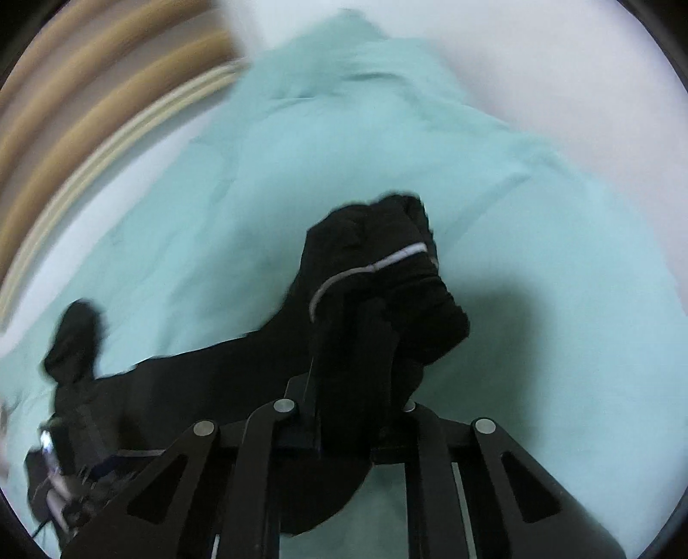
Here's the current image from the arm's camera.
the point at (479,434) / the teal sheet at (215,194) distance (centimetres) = 51
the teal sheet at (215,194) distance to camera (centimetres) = 43
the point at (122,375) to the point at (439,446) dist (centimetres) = 47
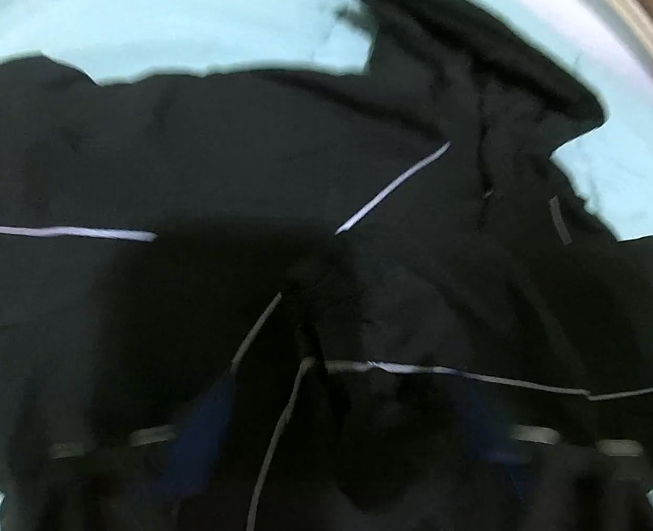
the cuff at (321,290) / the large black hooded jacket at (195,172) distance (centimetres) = 10
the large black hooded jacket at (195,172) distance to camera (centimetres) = 18
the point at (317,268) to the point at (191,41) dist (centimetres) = 20
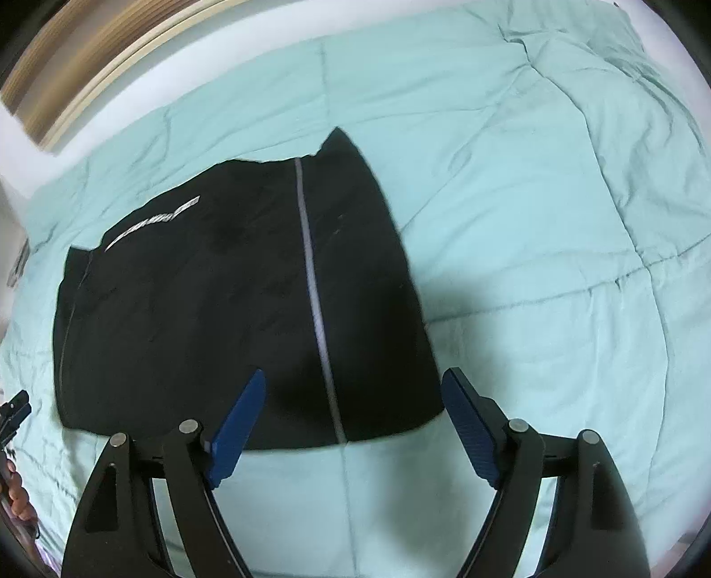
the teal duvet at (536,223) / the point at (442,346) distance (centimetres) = 15
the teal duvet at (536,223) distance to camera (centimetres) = 22
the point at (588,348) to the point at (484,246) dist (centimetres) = 14
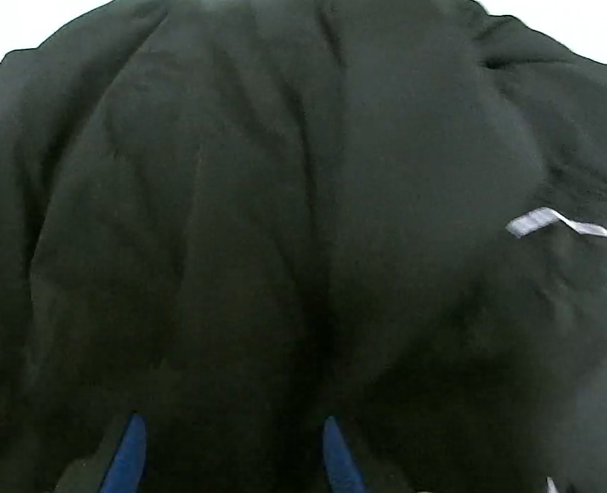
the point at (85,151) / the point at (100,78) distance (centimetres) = 6
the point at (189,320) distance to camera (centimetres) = 16
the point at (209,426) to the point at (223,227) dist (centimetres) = 7
